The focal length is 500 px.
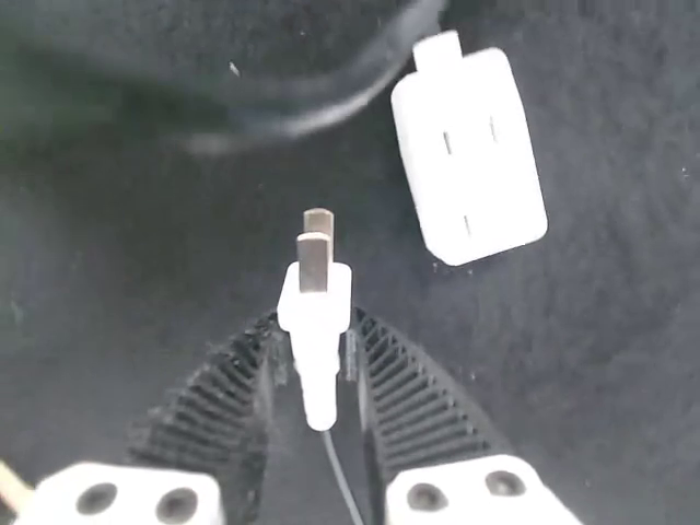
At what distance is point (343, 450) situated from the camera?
162 millimetres

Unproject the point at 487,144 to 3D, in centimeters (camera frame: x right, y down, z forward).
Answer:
(3.4, -2.6, 11.8)

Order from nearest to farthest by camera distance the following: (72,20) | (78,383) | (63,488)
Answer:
(63,488) < (72,20) < (78,383)

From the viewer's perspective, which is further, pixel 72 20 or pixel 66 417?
pixel 66 417

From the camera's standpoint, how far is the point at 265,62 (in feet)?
0.438

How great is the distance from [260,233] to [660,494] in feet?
0.547

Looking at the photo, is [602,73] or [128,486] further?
[602,73]

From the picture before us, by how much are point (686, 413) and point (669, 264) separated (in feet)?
0.179

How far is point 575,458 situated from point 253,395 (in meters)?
0.128

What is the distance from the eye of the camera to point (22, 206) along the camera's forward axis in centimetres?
13.7

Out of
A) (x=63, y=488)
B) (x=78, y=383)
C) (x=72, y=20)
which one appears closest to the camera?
(x=63, y=488)

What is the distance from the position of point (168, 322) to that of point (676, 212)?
0.512ft

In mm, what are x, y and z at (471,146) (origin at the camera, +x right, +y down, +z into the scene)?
(30, -26, 118)

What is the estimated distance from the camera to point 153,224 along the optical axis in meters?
0.141

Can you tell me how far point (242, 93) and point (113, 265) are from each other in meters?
0.061

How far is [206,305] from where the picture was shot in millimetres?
147

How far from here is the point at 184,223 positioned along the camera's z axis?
0.142 m

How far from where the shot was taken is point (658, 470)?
172mm

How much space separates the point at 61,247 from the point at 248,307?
5.5 centimetres

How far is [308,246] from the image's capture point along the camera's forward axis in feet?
0.347

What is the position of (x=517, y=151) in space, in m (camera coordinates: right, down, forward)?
(0.042, -0.025, 0.119)

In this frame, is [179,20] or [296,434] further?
[296,434]

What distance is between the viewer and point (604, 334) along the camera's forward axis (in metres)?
0.159
